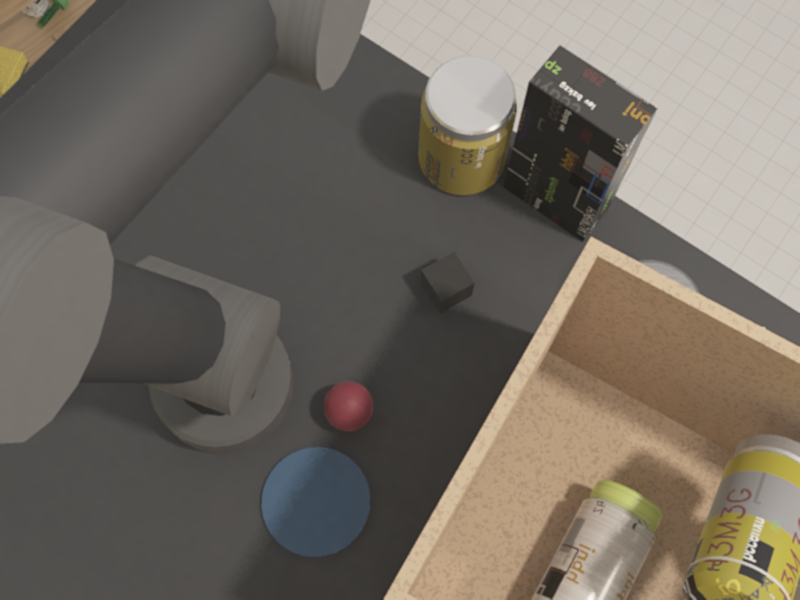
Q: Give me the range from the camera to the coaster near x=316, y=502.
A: 31.8 in.
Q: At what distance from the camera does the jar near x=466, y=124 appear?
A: 31.4 in.
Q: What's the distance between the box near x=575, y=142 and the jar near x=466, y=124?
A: 3.5 in.
